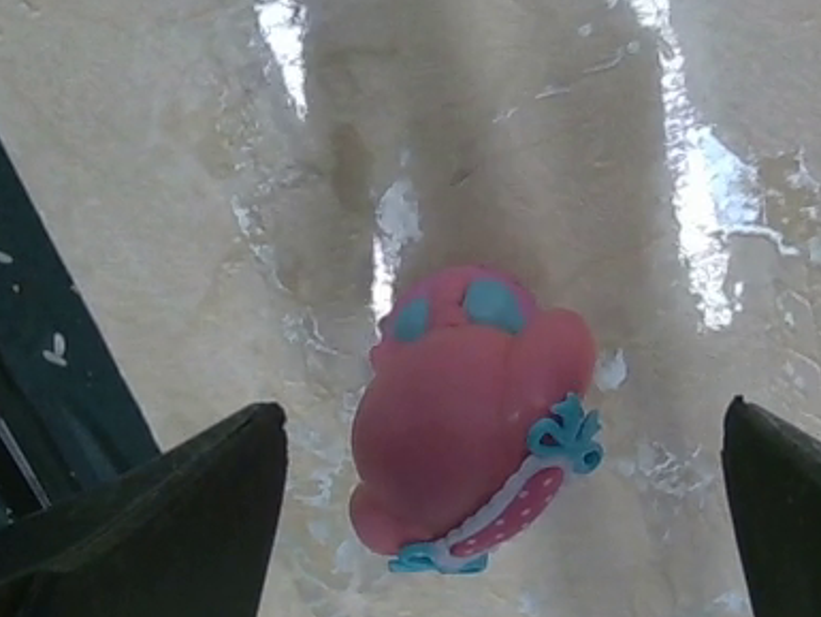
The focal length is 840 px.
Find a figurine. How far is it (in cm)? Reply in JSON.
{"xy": [472, 432], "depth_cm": 14.1}
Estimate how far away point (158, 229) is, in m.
0.177
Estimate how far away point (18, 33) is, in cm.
16.1
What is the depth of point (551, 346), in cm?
15.0
